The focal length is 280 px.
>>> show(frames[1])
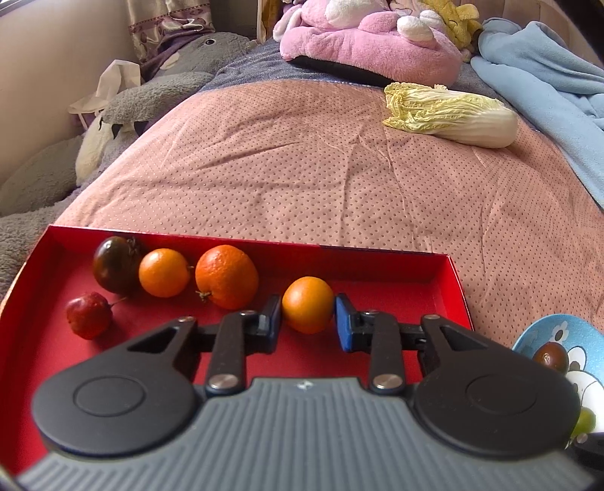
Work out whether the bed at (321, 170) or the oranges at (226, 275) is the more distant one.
the bed
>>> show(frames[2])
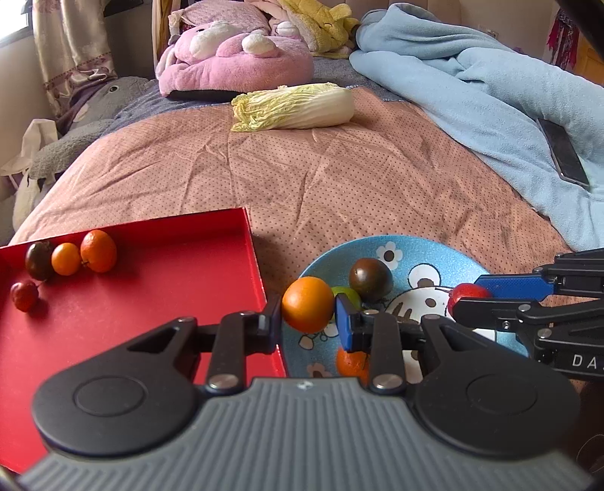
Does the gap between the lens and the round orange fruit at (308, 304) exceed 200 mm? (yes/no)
no
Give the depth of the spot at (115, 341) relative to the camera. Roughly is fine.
176 mm
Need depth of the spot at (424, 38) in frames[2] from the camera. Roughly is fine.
584 mm
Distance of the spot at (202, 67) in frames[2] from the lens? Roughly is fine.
493 mm
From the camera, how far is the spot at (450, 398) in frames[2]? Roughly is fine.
48 mm
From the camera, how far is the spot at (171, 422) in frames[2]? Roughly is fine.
43 mm
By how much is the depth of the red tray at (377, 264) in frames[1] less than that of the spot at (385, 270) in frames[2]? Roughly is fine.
34 mm
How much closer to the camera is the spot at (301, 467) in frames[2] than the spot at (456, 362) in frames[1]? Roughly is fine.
25 mm
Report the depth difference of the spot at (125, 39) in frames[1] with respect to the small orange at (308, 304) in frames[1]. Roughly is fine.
737 mm
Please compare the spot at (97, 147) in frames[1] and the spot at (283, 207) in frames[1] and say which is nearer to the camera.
the spot at (283, 207) in frames[1]
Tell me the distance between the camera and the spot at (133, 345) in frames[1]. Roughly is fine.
71 mm
